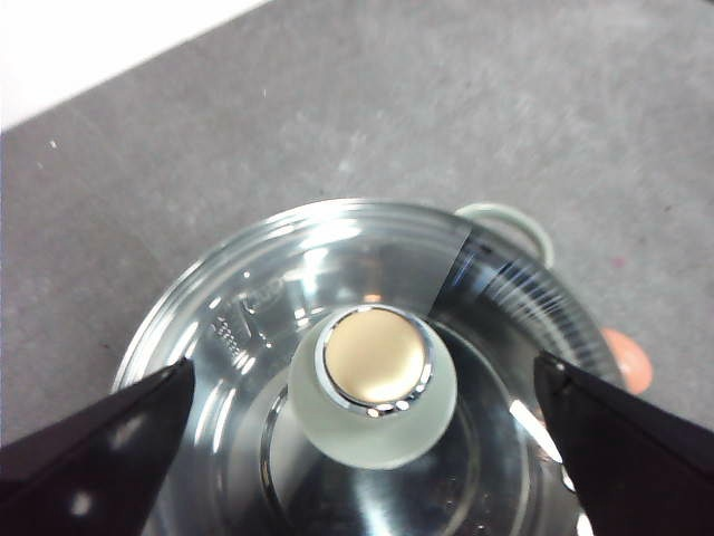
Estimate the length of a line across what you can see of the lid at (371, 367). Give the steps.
Physical size ≈ 24.5 cm
Edges: (121, 367), (616, 367)
Apparent size = 616 − 121 = 495 px
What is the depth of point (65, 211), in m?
0.469
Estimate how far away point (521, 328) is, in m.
0.291
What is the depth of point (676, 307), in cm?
42.3
